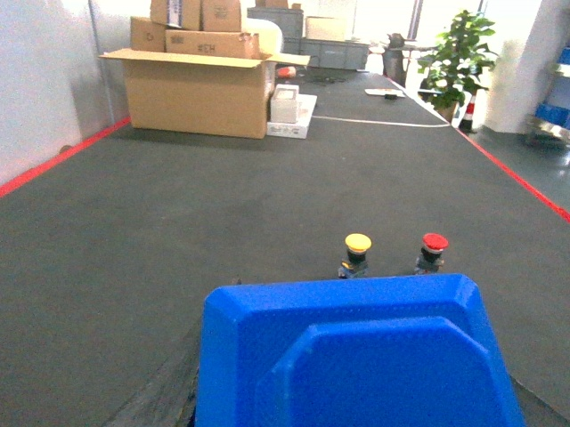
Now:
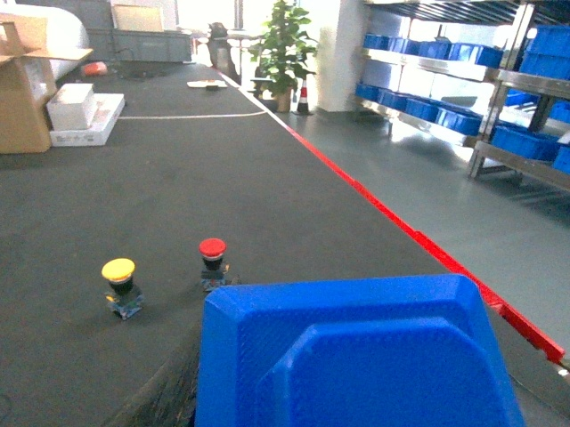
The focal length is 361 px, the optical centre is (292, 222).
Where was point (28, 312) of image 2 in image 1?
[277, 261]
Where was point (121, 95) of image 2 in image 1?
[315, 97]
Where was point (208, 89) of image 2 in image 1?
[387, 97]
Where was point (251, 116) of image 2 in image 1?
[434, 127]
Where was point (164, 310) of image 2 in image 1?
hidden
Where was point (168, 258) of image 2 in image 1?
[378, 244]
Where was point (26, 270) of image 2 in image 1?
[268, 229]
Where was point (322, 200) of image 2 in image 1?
[522, 220]
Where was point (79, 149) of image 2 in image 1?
[286, 139]
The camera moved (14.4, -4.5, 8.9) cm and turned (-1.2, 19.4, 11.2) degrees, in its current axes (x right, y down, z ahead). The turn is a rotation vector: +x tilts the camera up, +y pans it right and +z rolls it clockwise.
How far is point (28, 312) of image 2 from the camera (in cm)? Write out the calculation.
Match in image 1: (277, 261)
Lens distortion: small
Without the rotation = (277, 261) rotated by (1.2, -19.4, -11.2) degrees = (157, 271)
Disparity in x = 157 - 28 = 129 px
Pixels from centre = 157 - 292 = -135 px
Depth = (focal length * move right - pixels from centre * move ahead) / disparity = (361 * 14.4 - (-135) * 8.9) / 129 = (5198.4 - (-1201.5)) / 129 = 6399.9 / 129 = 49.6 cm
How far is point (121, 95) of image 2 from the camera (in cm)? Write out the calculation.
Match in image 1: (315, 97)
Lens distortion: small
Without the rotation = (315, 97) rotated by (1.2, -19.4, -11.2) degrees = (163, 92)
Disparity in x = 163 - 121 = 42 px
Pixels from centre = 163 - 292 = -129 px
Depth = (focal length * move right - pixels from centre * move ahead) / disparity = (361 * 14.4 - (-129) * 8.9) / 42 = (5198.4 - (-1148.1)) / 42 = 6346.5 / 42 = 151.1 cm
